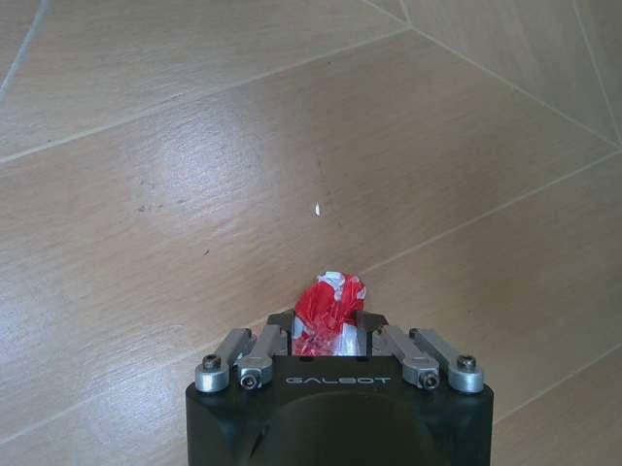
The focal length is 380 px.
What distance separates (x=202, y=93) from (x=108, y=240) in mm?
107

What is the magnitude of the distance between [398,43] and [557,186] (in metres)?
0.162

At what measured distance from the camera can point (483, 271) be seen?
27.5 cm

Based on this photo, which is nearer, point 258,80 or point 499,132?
point 258,80

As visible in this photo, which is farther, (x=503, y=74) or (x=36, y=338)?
(x=503, y=74)

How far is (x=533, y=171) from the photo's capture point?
28.4 cm

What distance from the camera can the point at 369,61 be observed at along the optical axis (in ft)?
0.851

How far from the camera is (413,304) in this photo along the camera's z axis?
0.868 feet

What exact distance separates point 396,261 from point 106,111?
0.679 ft

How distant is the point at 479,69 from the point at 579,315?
7.96 inches

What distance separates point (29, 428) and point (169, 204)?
0.497 ft

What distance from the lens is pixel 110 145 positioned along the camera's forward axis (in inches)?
8.93

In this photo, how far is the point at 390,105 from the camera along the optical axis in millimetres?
262

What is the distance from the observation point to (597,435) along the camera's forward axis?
0.957 ft

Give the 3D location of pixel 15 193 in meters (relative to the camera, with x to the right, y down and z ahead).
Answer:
(-0.167, -0.024, 0.216)

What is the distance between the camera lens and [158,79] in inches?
9.15

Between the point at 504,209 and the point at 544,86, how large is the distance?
100mm

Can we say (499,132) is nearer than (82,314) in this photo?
No

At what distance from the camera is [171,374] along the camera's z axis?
9.19 inches

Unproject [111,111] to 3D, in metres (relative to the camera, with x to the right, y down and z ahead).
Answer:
(-0.117, -0.075, 0.227)

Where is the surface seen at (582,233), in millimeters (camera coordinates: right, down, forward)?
(214, -2, 292)
